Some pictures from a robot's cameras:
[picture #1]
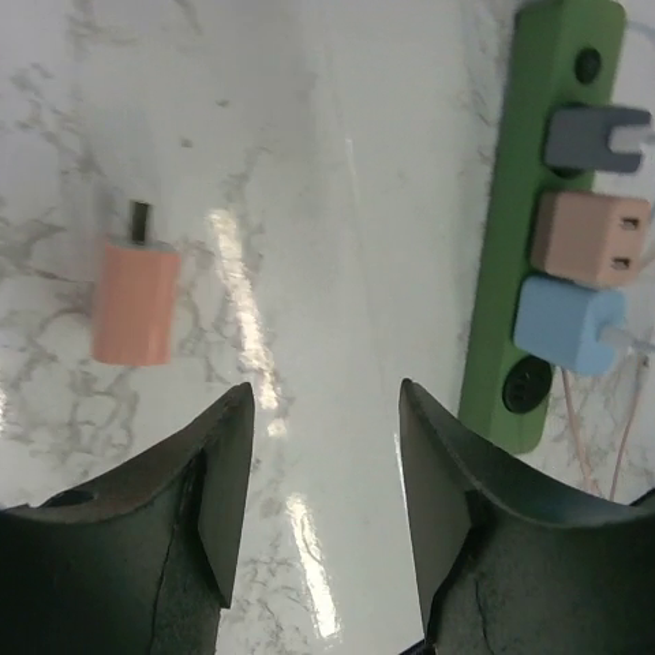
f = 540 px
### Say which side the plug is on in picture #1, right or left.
right

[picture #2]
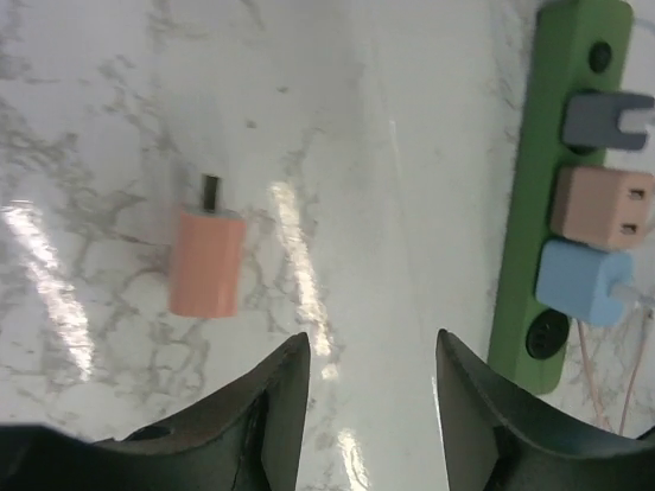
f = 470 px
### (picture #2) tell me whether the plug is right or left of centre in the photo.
right

